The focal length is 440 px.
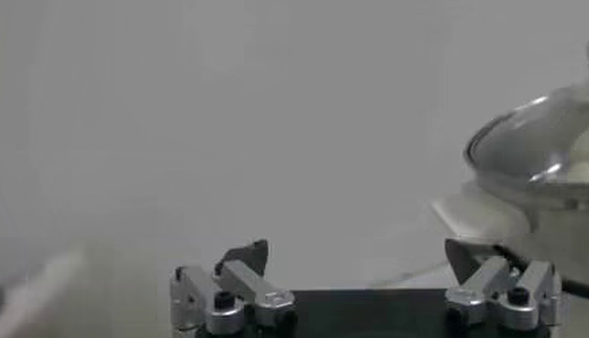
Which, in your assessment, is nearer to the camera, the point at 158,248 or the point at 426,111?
the point at 426,111

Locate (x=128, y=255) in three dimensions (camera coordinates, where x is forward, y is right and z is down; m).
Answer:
(0.667, -0.236, 0.123)

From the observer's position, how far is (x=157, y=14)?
59.3 cm

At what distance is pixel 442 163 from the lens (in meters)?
0.610

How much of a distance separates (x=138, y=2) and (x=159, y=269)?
14.73 inches

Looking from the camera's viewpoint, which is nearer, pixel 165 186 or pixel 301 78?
pixel 301 78

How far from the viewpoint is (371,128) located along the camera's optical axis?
60.6 centimetres

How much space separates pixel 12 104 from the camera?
0.633 metres

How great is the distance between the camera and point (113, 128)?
0.630m

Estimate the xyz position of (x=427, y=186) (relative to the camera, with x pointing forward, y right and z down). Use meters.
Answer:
(0.617, 0.190, 0.025)

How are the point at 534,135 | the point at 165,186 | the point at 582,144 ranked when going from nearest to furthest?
1. the point at 582,144
2. the point at 534,135
3. the point at 165,186

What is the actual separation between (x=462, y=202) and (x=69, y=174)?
21.67 inches

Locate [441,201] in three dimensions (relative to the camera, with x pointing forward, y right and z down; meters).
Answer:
(0.336, 0.114, 0.025)

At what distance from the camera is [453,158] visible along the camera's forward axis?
0.608 meters

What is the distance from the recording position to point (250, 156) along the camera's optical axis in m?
0.626

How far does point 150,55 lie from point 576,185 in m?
0.538

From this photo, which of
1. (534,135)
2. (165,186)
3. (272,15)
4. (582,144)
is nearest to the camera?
(582,144)

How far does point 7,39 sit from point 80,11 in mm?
107

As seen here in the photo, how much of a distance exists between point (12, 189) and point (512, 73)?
71.6cm

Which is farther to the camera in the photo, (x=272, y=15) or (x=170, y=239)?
(x=170, y=239)

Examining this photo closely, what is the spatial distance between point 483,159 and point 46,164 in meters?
0.581

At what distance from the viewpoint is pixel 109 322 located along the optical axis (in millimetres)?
690

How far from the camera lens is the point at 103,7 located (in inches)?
23.49
